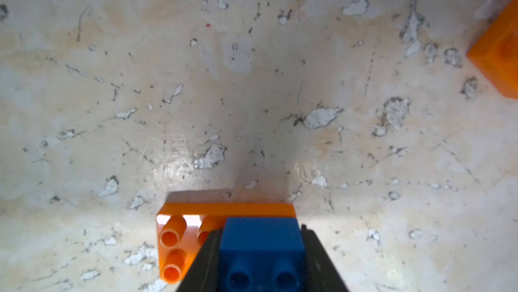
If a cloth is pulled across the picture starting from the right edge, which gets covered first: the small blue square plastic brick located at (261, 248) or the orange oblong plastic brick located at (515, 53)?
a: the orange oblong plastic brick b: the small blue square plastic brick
a
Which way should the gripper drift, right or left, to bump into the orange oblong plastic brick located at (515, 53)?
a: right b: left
a
